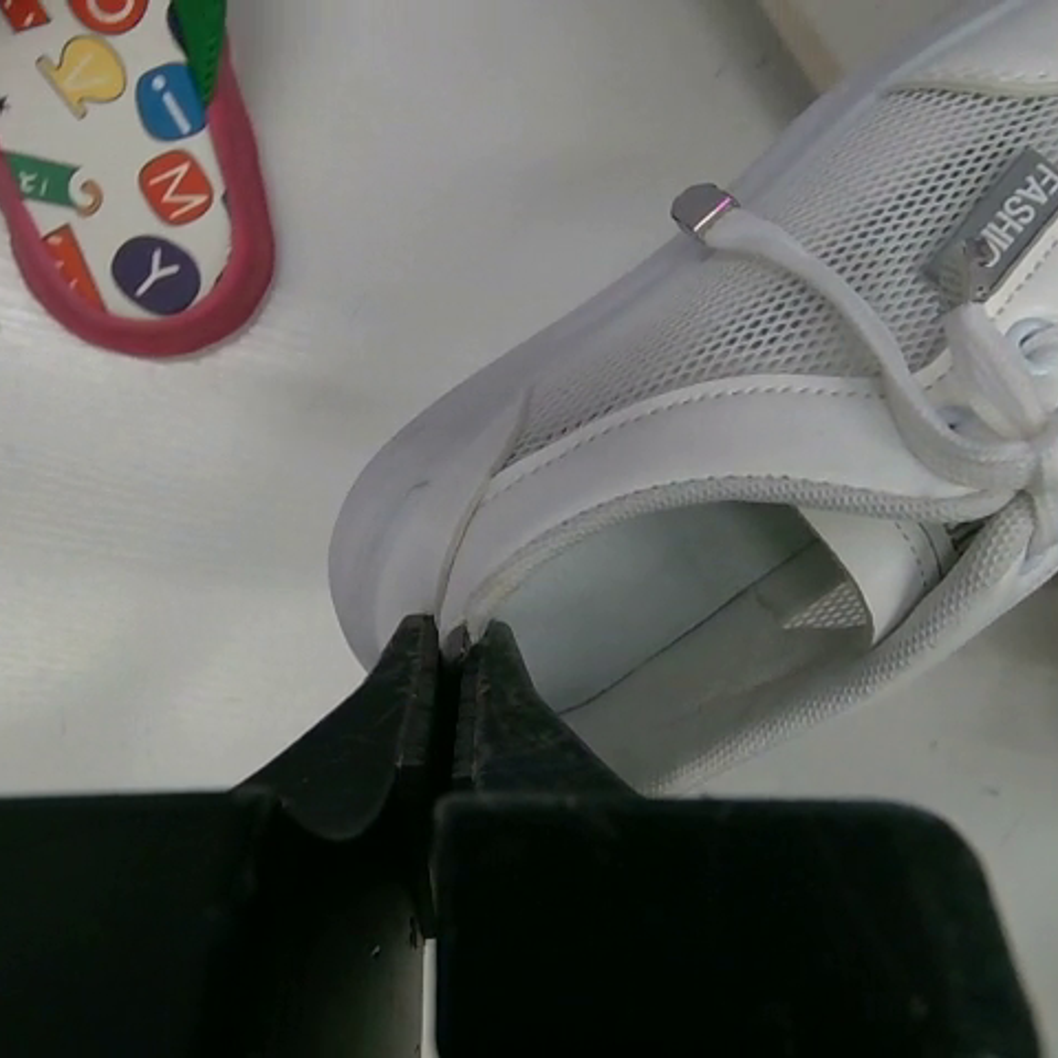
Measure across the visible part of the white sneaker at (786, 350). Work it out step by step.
Real span ≈ 8.3 cm
Edges: (689, 192), (965, 638)
Span in the image = √((965 − 689)² + (638 − 192)²) = 524 px
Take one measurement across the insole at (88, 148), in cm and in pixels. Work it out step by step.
Real span ≈ 6.1 cm
Edges: (15, 173), (203, 111)
Span in the image = √((203 − 15)² + (173 − 111)²) = 198 px
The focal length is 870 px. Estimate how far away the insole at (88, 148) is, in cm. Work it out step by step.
Depth = focal length × real span / span in the image = 870 × 6.1 / 198 = 26.8 cm
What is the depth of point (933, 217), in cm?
12.6
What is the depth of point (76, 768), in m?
0.337
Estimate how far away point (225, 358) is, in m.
0.322
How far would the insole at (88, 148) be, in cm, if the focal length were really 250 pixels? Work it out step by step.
Depth = focal length × real span / span in the image = 250 × 6.1 / 198 = 7.7 cm
